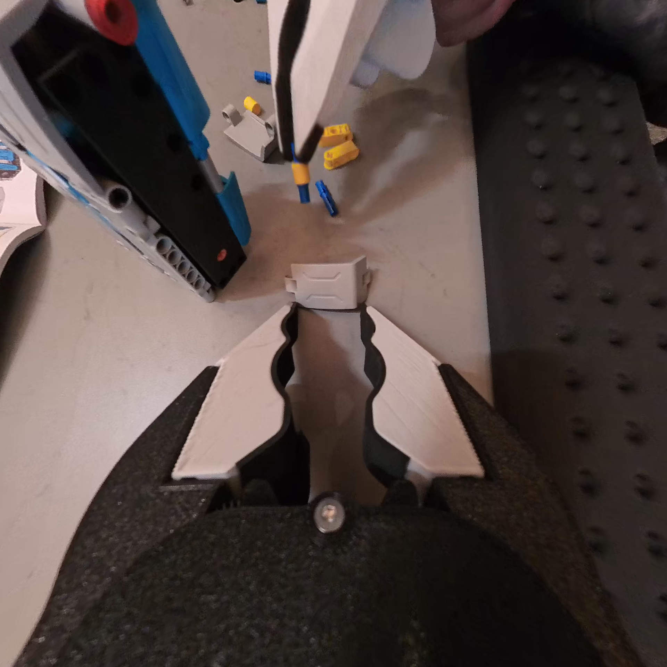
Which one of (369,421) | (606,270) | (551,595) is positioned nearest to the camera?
(551,595)

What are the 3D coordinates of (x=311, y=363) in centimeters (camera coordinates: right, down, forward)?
(-1.2, 1.6, 14.9)

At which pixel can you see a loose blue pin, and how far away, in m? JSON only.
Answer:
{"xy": [326, 198], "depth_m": 0.168}

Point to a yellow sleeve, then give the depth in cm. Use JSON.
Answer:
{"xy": [301, 180], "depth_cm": 12.4}

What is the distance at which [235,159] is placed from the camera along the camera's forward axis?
0.179 meters

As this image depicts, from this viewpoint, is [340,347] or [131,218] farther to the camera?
[340,347]

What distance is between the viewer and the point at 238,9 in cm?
21.2

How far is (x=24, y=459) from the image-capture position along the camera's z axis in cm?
13.4

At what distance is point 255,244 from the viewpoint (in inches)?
6.50

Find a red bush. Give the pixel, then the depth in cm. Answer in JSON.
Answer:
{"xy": [112, 18], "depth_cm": 5.4}

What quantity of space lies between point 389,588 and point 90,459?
0.157 metres

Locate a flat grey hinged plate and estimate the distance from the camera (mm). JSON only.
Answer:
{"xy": [249, 131], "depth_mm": 181}

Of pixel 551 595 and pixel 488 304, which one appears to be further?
pixel 488 304

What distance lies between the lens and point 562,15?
0.173m

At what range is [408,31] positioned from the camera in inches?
4.40

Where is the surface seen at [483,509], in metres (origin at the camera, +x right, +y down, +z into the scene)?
(0.030, 0.035, 0.056)

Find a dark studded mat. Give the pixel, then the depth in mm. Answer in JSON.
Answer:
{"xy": [577, 288], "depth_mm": 140}

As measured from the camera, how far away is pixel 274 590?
0.043 m

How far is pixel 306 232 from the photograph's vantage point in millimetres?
168

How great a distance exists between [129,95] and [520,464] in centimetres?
13.1

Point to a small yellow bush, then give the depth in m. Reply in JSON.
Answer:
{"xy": [252, 104], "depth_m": 0.181}

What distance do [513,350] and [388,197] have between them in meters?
0.114

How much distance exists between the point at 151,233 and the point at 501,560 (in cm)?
12.9
